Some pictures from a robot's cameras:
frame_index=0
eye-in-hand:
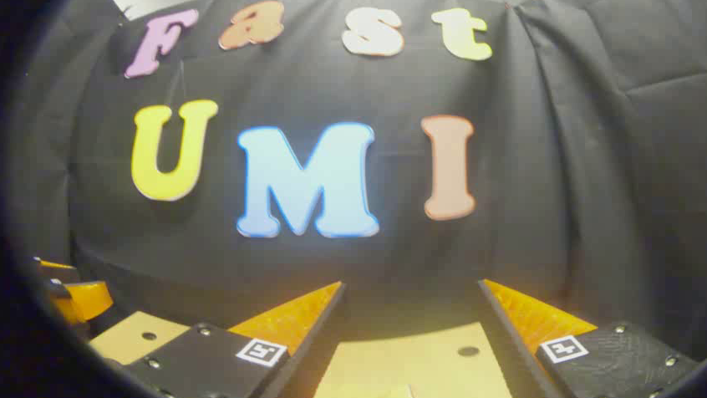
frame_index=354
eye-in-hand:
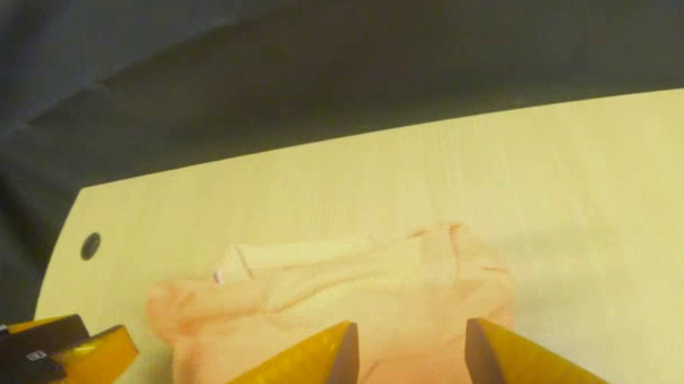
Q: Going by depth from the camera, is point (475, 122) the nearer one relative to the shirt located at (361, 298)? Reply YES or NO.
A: NO
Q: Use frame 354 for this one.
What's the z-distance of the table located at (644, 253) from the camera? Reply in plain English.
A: The camera sees the table located at (644, 253) at a depth of 9.6 inches.
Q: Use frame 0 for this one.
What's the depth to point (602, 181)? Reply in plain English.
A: The depth of point (602, 181) is 21.2 inches.
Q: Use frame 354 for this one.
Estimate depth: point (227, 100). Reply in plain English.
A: Along the camera's viewing axis, point (227, 100) is 16.8 inches out.
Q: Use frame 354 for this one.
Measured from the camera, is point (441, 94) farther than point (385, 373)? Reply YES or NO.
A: YES
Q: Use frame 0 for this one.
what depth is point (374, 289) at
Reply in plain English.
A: Along the camera's viewing axis, point (374, 289) is 27.3 inches out.
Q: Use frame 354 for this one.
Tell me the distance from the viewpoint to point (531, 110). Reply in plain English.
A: The distance between the lens and point (531, 110) is 16.3 inches.
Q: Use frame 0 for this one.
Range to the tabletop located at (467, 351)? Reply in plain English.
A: The camera is separated from the tabletop located at (467, 351) by 22.1 inches.
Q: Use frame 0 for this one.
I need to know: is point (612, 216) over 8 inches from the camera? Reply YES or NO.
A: YES
